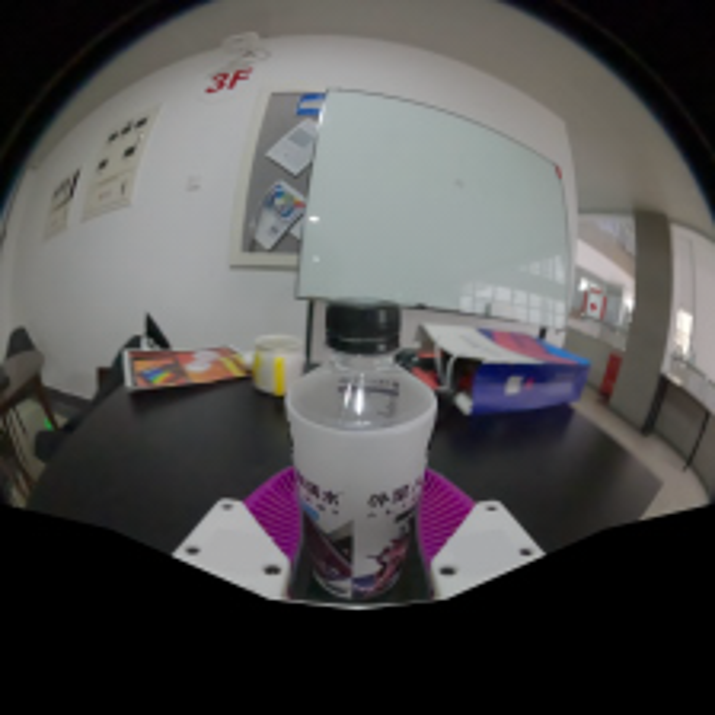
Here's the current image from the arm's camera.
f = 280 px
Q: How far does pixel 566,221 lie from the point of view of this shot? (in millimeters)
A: approx. 964 mm
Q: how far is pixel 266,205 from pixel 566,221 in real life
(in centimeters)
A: approx. 148.0 cm
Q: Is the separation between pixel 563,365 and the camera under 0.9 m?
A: yes
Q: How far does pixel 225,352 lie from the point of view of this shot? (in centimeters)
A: approx. 62.0 cm
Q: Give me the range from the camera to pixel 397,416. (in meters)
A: approx. 0.094 m
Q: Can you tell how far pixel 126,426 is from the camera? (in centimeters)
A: approx. 28.7 cm
